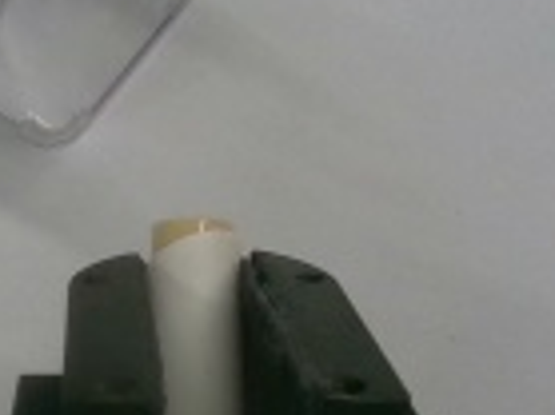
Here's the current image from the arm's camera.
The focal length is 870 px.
camera to the white stick seen at column 193, row 341 distance pls
Reply in plain English. -> The scene depth at the white stick seen at column 193, row 341 is 3.7 inches.
Camera-to-pixel column 85, row 5 range? Reply in plain English. -> The depth of pixel column 85, row 5 is 7.3 inches.
What distance separates pixel column 257, row 397 from the camera? Reply in plain English. -> Measured from the camera, pixel column 257, row 397 is 3.5 inches away.
Give an estimate of the distance between pixel column 121, row 45 and the white stick seen at column 193, row 341. Reply in plain English. -> A straight line from pixel column 121, row 45 to the white stick seen at column 193, row 341 would be 5.0 inches long.
Tell me the distance between the camera and pixel column 317, row 101. Reply in plain English. -> Pixel column 317, row 101 lies at roughly 8.2 inches from the camera.
Is pixel column 469, row 101 more than 6.6 inches from where the picture was taken? -> yes
So is pixel column 121, row 45 further from the camera than 20 inches, would you say? -> no
